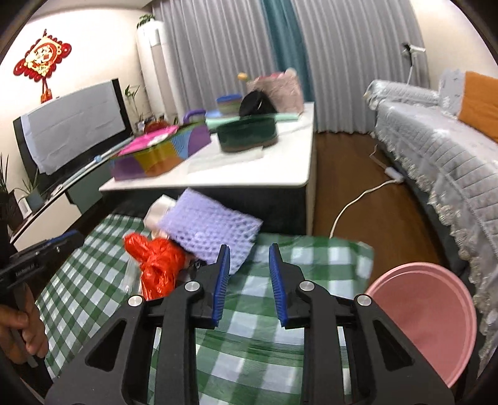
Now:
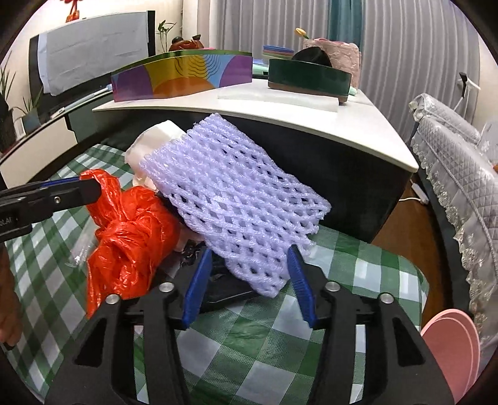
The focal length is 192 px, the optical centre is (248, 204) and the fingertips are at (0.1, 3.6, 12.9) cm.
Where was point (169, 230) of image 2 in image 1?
[179, 255]
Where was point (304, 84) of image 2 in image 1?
[241, 142]
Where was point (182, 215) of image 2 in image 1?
[182, 245]
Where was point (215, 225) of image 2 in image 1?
[198, 246]
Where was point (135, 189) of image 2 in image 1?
[156, 239]
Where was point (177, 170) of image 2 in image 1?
[176, 225]
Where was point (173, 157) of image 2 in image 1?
[172, 218]
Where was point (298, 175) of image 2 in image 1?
[240, 209]
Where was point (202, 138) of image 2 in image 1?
[184, 205]
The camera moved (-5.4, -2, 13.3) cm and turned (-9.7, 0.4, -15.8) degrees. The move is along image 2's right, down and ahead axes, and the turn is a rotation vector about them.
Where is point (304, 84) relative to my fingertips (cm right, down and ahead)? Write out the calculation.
In image 1: (241, 142)
Lens distortion: too large to triangulate
Depth ≈ 23.2 cm
Right of the camera ≈ 8.2 cm
Down from the camera ≈ -17.6 cm
Offset = (right, down, depth) - fingertips = (8.2, -17.6, 23.2) - (0.1, 3.6, 12.9) = (8.1, -21.2, 10.3) cm
Between the fingers? no
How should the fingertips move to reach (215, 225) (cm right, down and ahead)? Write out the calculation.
In image 1: (198, 246)
Lens distortion: too large to triangulate
Depth ≈ 12.6 cm
Right of the camera = (x - centre x) × depth / focal length = (215 - 248) × 12.6 / 192 = -2.2 cm
Down from the camera = (y - centre y) × depth / focal length = (225 - 204) × 12.6 / 192 = 1.4 cm
Offset = (right, down, depth) - fingertips = (-2.2, 1.4, 12.6) - (0.1, 3.6, 12.9) = (-2.3, -2.2, -0.3) cm
Between the fingers? no
